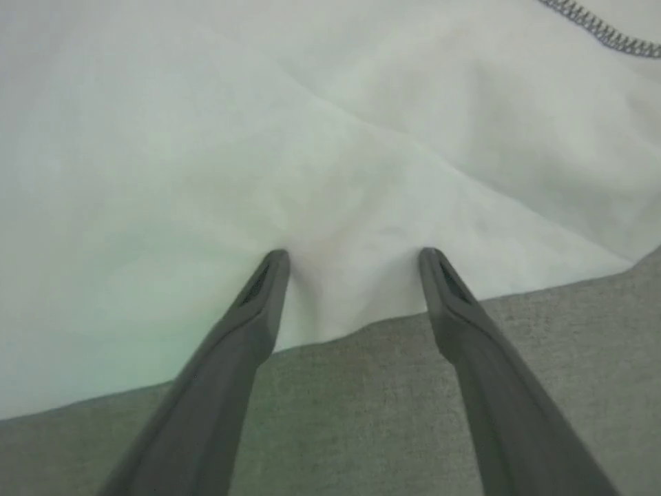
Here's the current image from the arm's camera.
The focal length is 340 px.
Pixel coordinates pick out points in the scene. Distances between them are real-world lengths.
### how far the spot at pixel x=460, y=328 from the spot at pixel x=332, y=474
~6.6 cm.

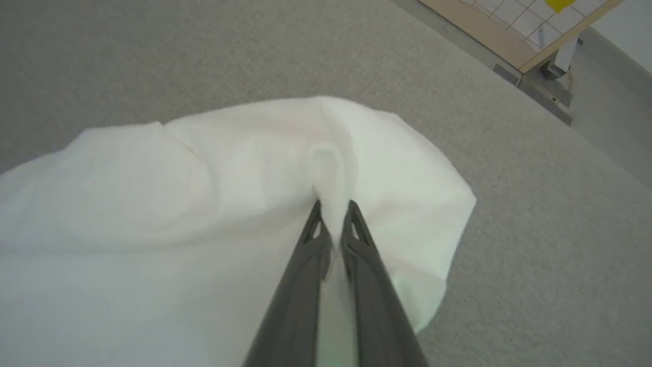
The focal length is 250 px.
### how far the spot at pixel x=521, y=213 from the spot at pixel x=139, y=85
~27.2 cm.

